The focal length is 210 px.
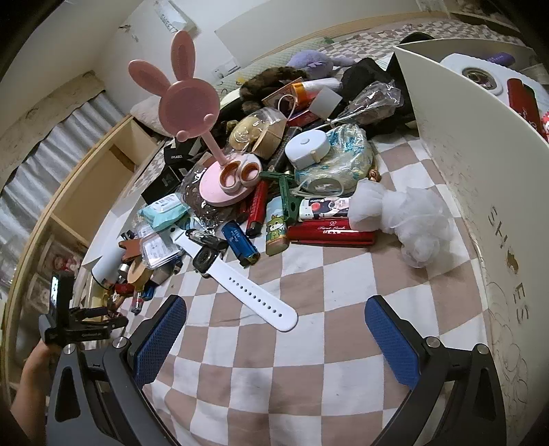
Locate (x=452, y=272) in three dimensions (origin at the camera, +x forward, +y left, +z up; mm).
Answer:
(103, -117, -24)

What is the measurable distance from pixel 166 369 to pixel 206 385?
0.07 meters

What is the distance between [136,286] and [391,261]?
352 mm

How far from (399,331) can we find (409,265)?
0.06 meters

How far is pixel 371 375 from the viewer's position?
0.10 m

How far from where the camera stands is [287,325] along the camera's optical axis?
150 millimetres

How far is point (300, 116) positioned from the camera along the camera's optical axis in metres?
0.28

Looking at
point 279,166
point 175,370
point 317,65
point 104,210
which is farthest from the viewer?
point 104,210

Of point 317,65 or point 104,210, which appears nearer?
point 317,65

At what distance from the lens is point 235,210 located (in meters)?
0.28

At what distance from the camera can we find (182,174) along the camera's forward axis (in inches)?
16.24

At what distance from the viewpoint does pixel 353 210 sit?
0.461ft

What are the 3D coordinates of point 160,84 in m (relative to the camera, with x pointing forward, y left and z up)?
(0.164, 0.129, 0.168)

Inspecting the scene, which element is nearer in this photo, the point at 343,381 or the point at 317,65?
the point at 343,381

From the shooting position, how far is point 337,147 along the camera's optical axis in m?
0.22

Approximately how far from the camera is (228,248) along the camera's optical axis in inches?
9.93

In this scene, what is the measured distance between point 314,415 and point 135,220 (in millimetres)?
546

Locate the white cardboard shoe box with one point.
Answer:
(463,178)
